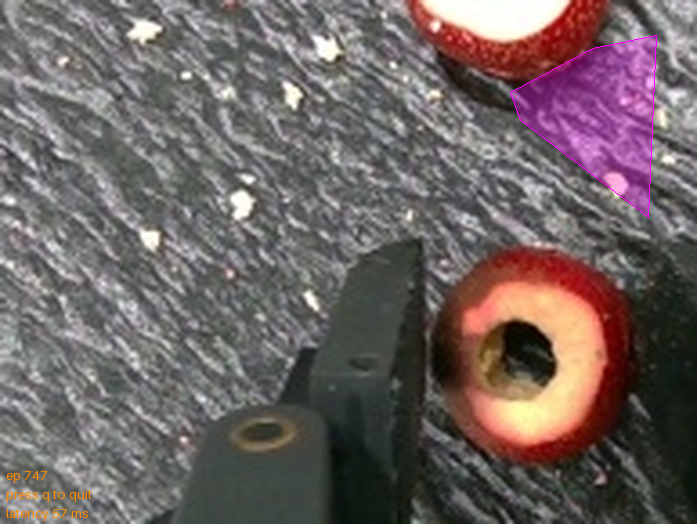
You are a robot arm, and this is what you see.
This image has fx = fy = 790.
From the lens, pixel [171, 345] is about 138 mm away.
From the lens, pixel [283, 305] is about 133 mm away.
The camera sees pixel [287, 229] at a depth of 133 mm.
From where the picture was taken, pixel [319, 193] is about 131 mm away.
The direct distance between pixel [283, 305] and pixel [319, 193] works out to 19 mm.
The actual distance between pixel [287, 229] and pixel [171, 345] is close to 28 mm.
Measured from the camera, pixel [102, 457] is 138 mm away.
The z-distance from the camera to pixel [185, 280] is 138 mm.
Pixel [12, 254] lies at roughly 142 mm from the camera.
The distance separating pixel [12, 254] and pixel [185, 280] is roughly 30 mm.
